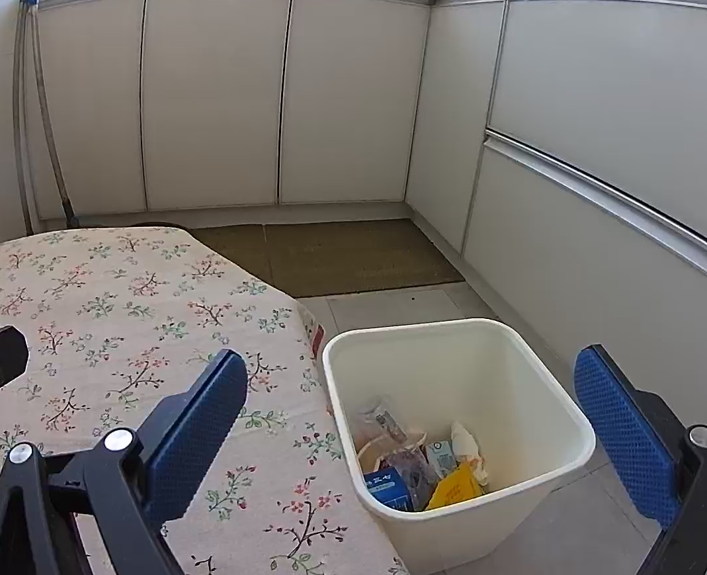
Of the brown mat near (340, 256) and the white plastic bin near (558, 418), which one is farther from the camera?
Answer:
brown mat
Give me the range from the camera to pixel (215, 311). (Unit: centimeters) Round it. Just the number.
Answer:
45
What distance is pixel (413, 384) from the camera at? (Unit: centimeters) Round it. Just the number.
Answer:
48
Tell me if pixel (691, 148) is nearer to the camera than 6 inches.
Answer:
no
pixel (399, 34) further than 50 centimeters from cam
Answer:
yes
